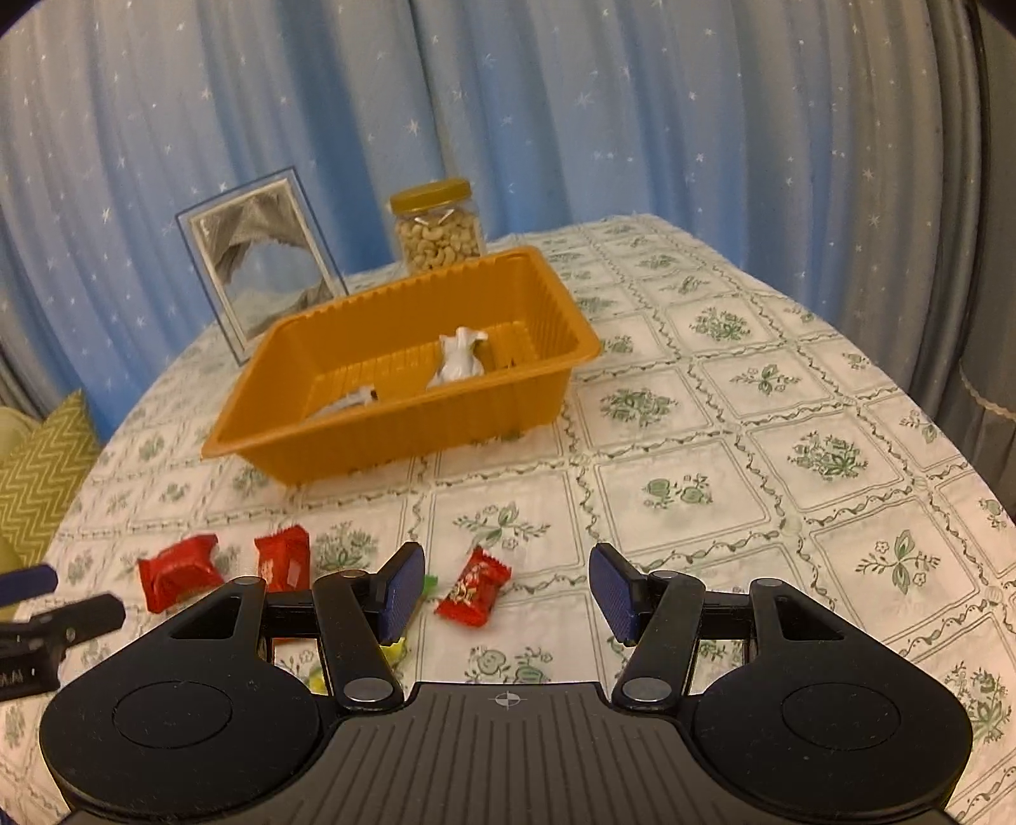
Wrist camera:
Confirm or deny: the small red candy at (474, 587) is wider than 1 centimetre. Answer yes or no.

yes

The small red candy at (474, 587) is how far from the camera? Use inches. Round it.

8 inches

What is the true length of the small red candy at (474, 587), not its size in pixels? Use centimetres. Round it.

4 centimetres

